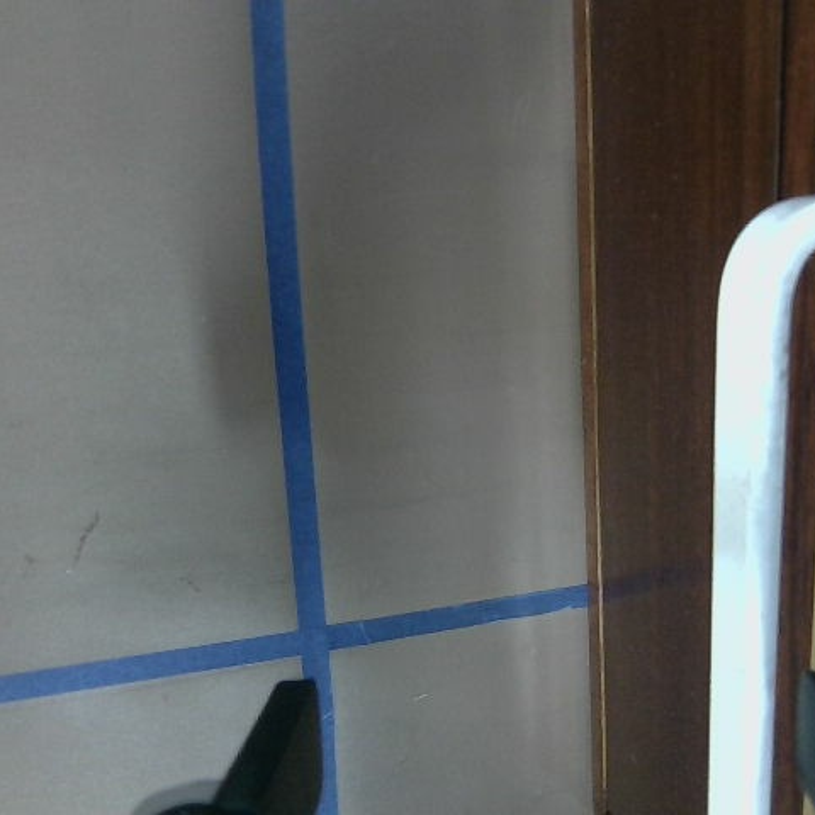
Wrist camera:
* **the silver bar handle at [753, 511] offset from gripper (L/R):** 3.6 cm right
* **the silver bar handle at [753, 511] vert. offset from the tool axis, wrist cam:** 4.0 cm up
